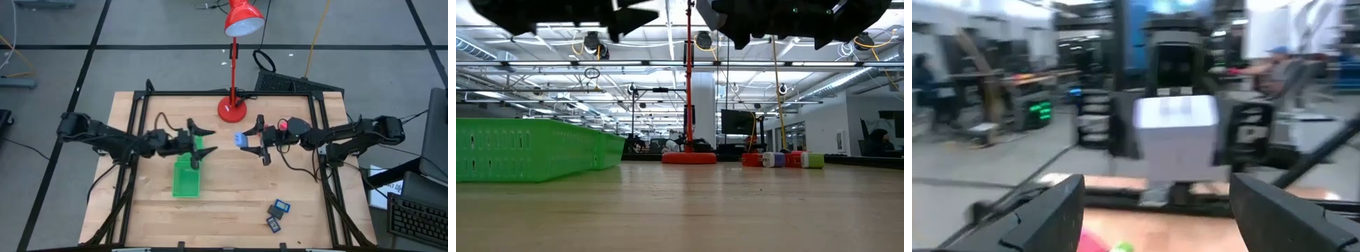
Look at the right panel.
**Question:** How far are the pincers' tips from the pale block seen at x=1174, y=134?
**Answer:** That's about 2.8 in.

